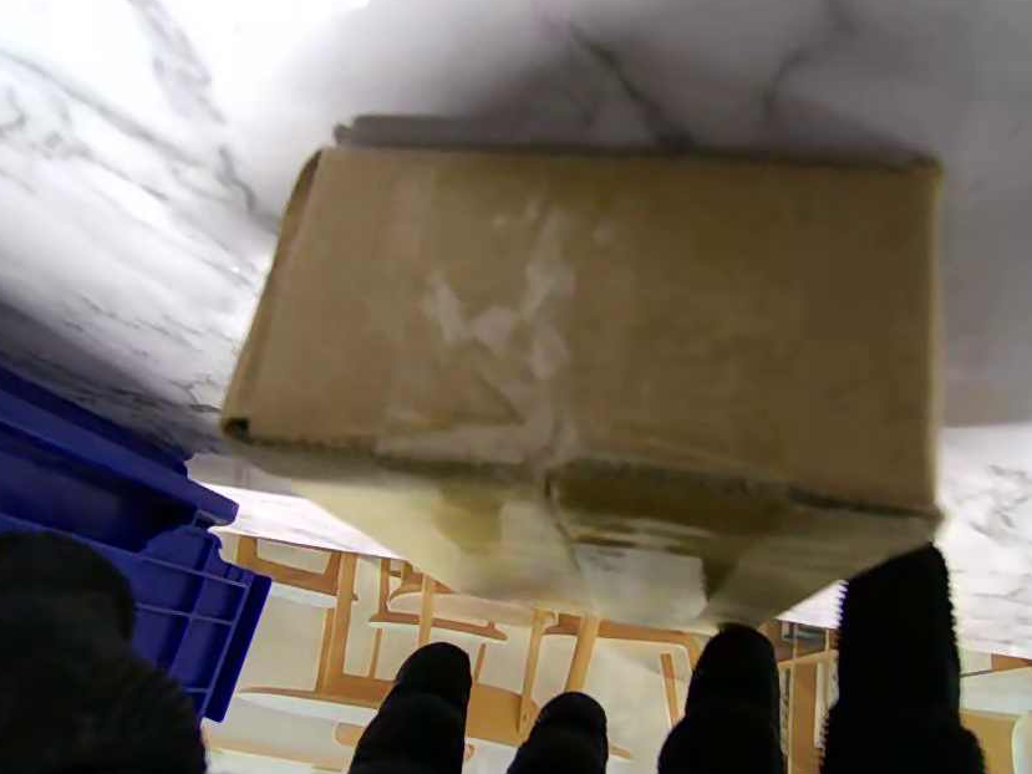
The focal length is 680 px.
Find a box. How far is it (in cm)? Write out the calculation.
Pixel: (588, 375)
Edges: (233, 378), (938, 398)
Size in the image = sqrt((938 - 233)**2 + (398 - 378)**2) = 705 px
Real size ~ 6.9 cm
Distance = focal length * real size / size in the image = 680 * 6.9 / 705 = 6.7 cm
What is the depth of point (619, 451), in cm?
6.4
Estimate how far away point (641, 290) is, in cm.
6.8
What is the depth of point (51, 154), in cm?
10.9
